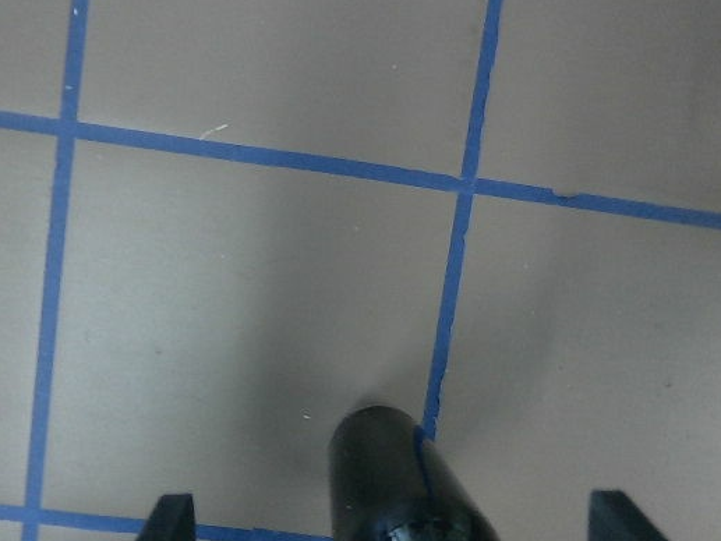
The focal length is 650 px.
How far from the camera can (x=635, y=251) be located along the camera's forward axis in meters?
0.390

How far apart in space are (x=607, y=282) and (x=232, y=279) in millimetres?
222

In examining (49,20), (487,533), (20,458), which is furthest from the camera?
(20,458)

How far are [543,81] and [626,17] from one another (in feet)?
0.194

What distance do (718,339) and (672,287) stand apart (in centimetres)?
4.5

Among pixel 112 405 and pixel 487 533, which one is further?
pixel 112 405

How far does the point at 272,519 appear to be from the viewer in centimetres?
39.0

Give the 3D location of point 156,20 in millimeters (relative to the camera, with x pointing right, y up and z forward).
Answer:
(-111, 136, 349)

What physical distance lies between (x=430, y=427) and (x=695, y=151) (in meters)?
0.225

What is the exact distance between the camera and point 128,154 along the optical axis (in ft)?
1.170

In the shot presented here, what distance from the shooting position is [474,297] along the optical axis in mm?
385

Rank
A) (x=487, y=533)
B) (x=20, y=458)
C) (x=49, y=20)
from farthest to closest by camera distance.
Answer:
(x=20, y=458) > (x=49, y=20) > (x=487, y=533)

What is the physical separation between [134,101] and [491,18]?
0.669 ft

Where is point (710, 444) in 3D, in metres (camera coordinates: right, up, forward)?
(0.218, -0.108, 0.410)

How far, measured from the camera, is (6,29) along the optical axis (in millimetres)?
343

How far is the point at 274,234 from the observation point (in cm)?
36.9

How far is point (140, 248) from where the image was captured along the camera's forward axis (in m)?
0.363

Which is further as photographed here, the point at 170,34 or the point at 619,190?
the point at 619,190

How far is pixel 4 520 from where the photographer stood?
0.375 meters

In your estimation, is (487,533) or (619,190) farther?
(619,190)

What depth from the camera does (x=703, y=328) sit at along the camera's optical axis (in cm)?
40.0

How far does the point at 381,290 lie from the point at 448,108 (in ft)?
0.364

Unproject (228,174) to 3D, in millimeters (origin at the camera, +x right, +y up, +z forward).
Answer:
(-75, 54, 363)
